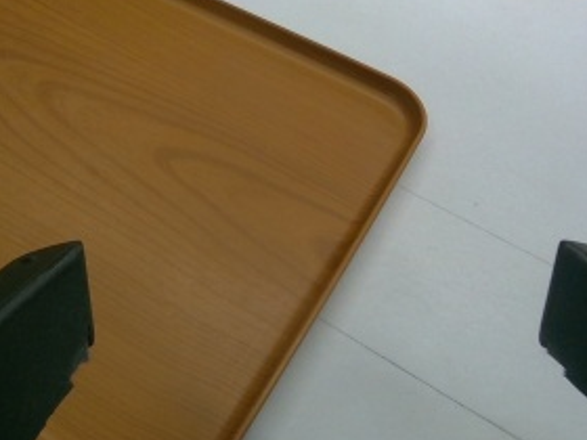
[request] I need to know: is the spot at pixel (560, 177) nearer the camera than the spot at pixel (32, 313) is?
[reply] no
[request] Estimate the true distance between the spot at pixel (32, 313) and the tray at (143, 187). Give it in meters.
[reply] Roughly 0.173 metres.
[request] Measure how far the spot at pixel (57, 5) and the spot at pixel (560, 177) are from each other. Give it in meters.
[reply] Roughly 0.337 metres in a straight line.
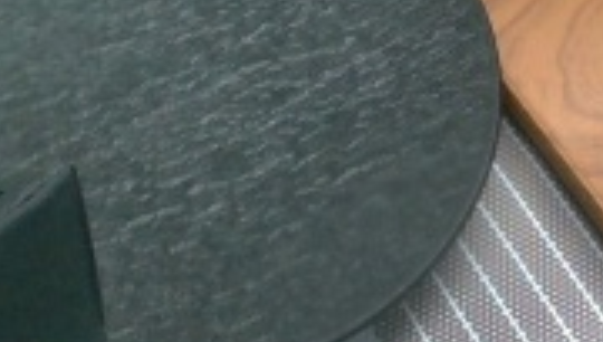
[request] I need to know: is the spot at pixel (48, 249) nearer the camera than the spot at pixel (202, 125) is?
[reply] yes
[request] Estimate the true distance between the spot at pixel (256, 273) and the plate at (108, 108). Give it in meters.
[reply] Roughly 0.068 metres.
[request] Measure how far the spot at pixel (279, 196) and the spot at pixel (504, 239) are from each other. Give it in meters.
[reply] Roughly 0.068 metres in a straight line.
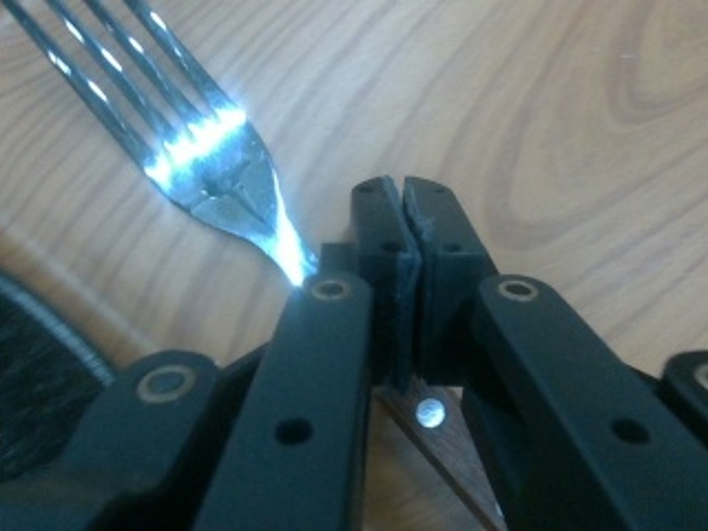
[request] I need to know: is the fork at (215, 175) nearer the camera than the spot at pixel (669, 479) is?
[reply] no
[request] Estimate the true distance between the fork at (215, 175) and the spot at pixel (669, 479). Give it in meters.
[reply] Roughly 0.094 metres.
[request] Measure how far the spot at pixel (669, 306) and the spot at pixel (644, 297) are from each other. Give it in meters.
[reply] Roughly 0.007 metres in a straight line.
